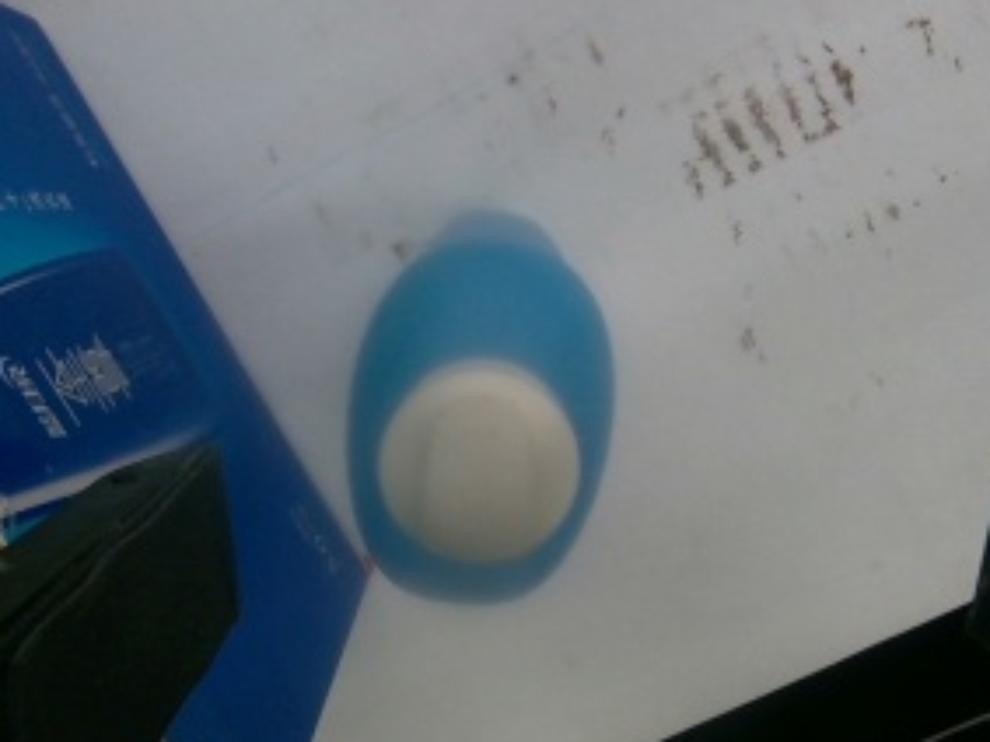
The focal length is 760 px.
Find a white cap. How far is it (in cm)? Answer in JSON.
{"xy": [481, 460], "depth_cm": 11.4}
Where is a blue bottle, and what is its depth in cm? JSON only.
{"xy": [481, 397], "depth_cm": 11.3}
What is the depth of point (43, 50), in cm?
26.2
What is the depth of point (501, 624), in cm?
34.1
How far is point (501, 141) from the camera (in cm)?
28.6
